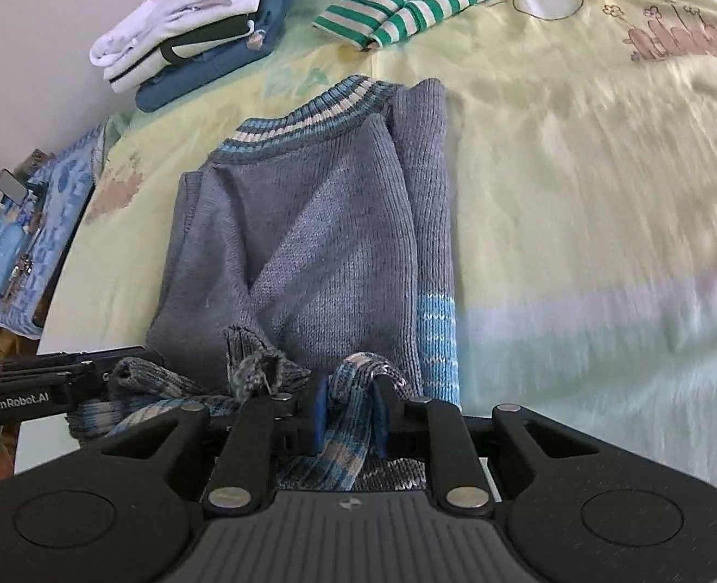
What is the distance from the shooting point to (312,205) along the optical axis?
0.232m

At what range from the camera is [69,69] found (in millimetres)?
589

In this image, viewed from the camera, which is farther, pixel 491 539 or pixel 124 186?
pixel 124 186

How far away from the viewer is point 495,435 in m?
0.083

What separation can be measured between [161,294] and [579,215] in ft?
0.935

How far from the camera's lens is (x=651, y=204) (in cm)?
17.3

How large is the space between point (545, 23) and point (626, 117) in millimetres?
128

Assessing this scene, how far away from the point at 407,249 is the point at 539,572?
17.3cm

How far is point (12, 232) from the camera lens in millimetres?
643

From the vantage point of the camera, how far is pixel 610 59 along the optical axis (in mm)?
214

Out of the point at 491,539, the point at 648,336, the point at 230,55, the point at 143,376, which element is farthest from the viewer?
the point at 230,55

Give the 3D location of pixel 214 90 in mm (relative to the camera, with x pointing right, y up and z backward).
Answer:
(-173, 241, -423)

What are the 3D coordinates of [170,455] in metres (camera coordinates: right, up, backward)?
(-0.034, -0.030, -0.064)

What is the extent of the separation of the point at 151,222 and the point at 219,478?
0.364 meters

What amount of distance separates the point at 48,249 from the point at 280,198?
1.734 feet

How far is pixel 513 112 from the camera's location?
9.19 inches

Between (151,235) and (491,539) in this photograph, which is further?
(151,235)

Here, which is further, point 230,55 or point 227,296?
point 230,55

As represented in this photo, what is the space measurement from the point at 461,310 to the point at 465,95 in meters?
0.159

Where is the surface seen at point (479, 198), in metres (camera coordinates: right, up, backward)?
(0.069, 0.053, -0.219)

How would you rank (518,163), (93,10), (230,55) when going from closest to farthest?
(518,163), (230,55), (93,10)

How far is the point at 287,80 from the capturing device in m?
0.363

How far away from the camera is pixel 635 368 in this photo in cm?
15.0
